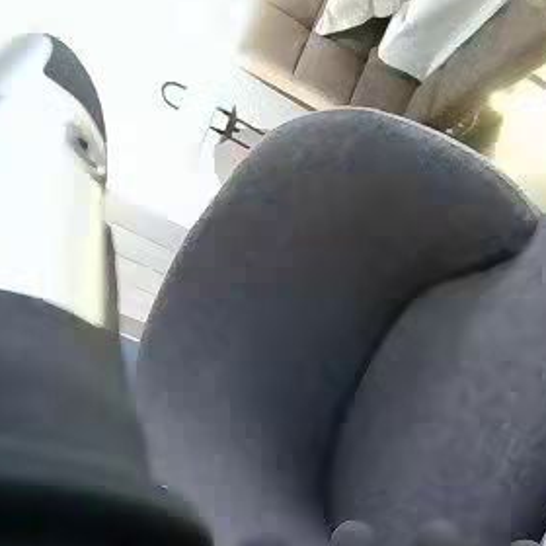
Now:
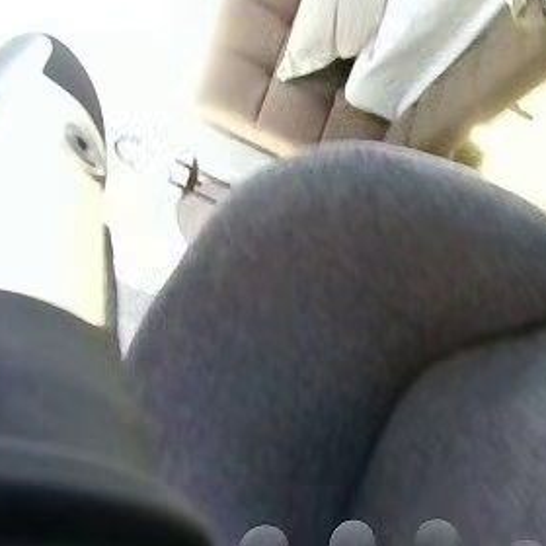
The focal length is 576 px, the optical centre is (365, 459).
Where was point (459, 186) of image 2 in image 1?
[434, 148]
